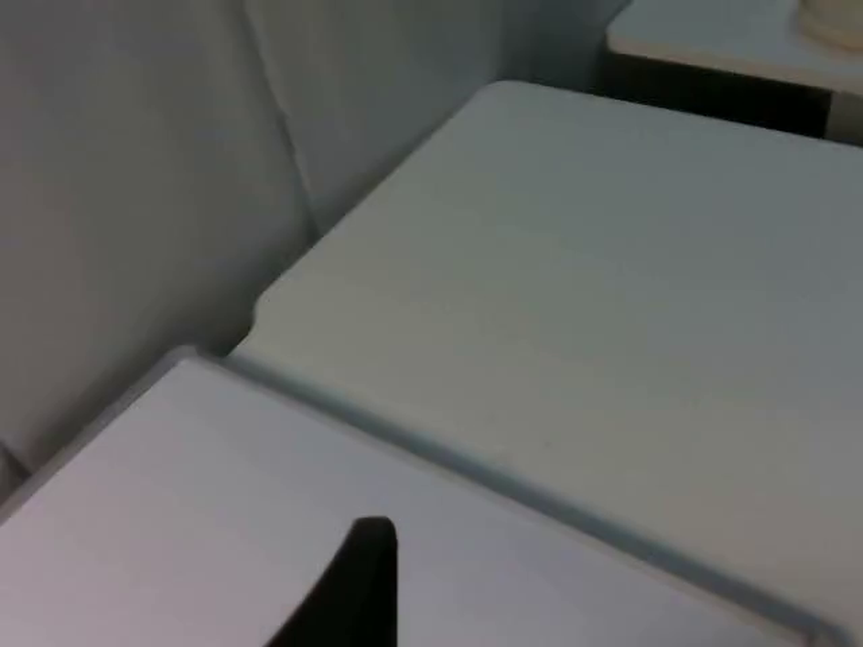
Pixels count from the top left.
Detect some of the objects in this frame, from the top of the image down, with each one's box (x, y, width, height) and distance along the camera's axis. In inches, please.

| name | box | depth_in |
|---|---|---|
| white side table | [607, 0, 256, 144] | 41.2 |
| gray curtain | [0, 0, 307, 468] | 28.4 |
| gray curtain | [248, 0, 286, 230] | 34.8 |
| white side table | [235, 84, 628, 554] | 29.5 |
| white side table | [0, 359, 805, 288] | 25.6 |

